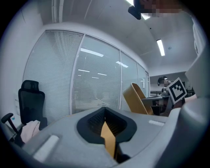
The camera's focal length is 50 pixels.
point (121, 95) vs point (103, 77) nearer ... point (103, 77)
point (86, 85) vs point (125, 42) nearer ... point (86, 85)
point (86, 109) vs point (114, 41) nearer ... point (86, 109)
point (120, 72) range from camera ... 1.32 m
